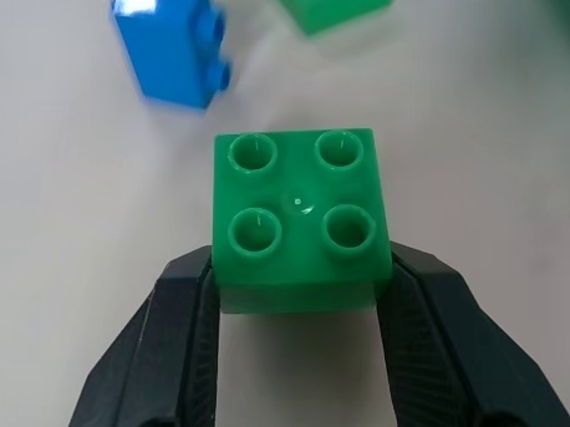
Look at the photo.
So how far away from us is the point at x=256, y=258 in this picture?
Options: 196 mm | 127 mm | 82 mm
82 mm
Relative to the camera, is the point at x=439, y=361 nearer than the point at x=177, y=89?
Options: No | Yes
Yes
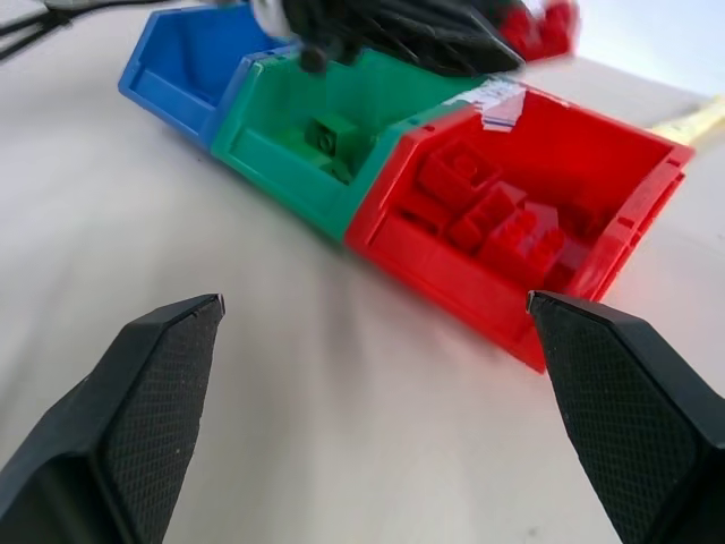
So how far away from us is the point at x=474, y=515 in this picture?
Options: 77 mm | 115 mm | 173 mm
173 mm
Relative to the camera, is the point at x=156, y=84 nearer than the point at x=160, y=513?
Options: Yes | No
No
